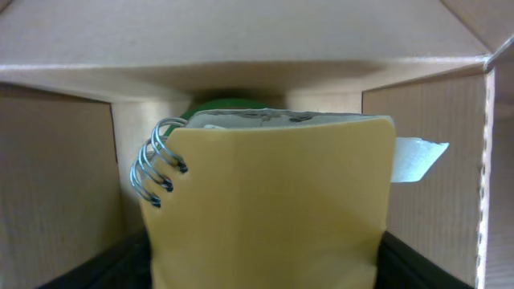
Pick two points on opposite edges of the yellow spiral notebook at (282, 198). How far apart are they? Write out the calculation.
Physical size ≈ 7.3 cm
Edges: (140, 198), (388, 198)
Size in the image = 388 - 140 = 248 px
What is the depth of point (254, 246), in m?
0.071
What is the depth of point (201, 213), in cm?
7.1
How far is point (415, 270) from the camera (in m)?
0.063
